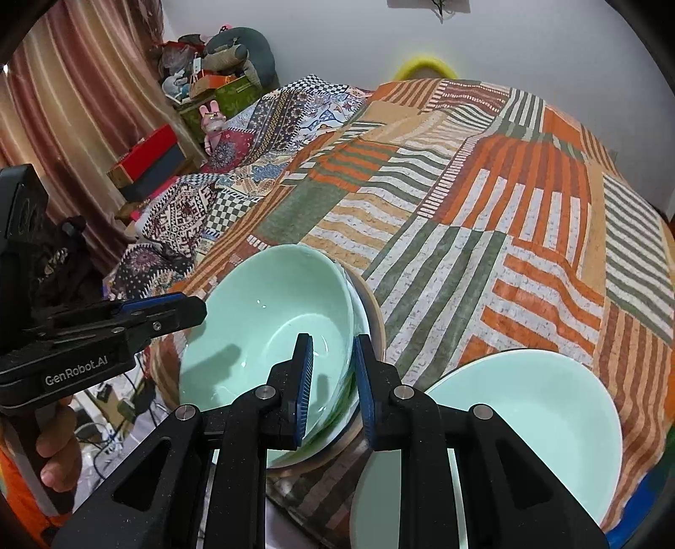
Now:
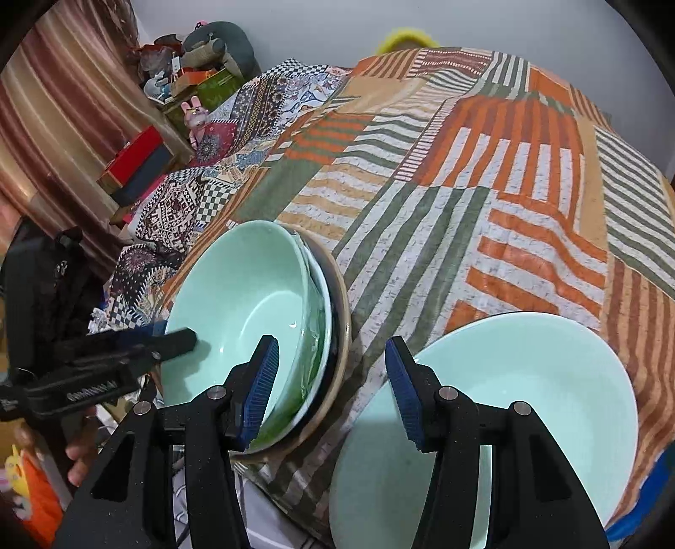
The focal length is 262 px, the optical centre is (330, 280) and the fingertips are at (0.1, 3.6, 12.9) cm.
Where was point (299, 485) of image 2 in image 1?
[316, 498]
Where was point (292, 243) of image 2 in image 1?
[335, 270]
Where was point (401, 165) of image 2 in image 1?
[424, 201]
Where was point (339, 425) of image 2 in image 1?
[359, 444]
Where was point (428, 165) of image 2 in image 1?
[449, 204]
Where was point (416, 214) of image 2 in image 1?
[437, 252]
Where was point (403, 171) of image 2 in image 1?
[425, 207]
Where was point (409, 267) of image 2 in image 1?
[429, 302]
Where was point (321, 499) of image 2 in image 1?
[337, 511]
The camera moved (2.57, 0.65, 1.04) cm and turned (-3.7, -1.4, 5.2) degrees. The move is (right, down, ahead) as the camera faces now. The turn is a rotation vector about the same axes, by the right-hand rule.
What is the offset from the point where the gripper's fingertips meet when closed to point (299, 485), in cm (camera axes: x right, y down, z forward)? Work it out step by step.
In image 1: (316, 498)
Lens distortion: too large to triangulate
Depth ≈ 12.6 cm
Right of the camera ≈ -2.0 cm
Down from the camera ≈ 12.9 cm
Offset = (right, down, depth) − fingertips = (-2.0, 12.9, 12.6) − (0.1, 3.6, 12.9) = (-2.1, 9.3, -0.3) cm
Would the fingertips close on that exact spot? no
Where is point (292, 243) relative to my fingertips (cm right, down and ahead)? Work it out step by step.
In image 1: (335, 270)
Lens distortion: small
Corrected for the turn = (335, 270) rotated by (3.7, 1.4, -5.2) degrees = (340, 252)
Shift in x = 340 − 292 = 48 px
Pixels from centre = 340 − 330 = 10 px
Depth = (focal length × move right − pixels from centre × move ahead) ÷ shift = (262 × 2.57 − 10 × 1.04) ÷ 48 = (673.34 − 10.4) ÷ 48 = 662.94 ÷ 48 = 13.8 cm
Right of the camera = (x − centre x) × depth ÷ focal length = (292 − 330) × 13.8 ÷ 262 = -2.0 cm
Down from the camera = (y − centre y) × depth ÷ focal length = (243 − 280) × 13.8 ÷ 262 = -1.9 cm
Offset = (right, down, depth) − fingertips = (-2.0, -1.9, 13.8) − (0.1, 3.6, 12.9) = (-2.1, -5.5, 0.9) cm
Would the fingertips close on that exact spot? no
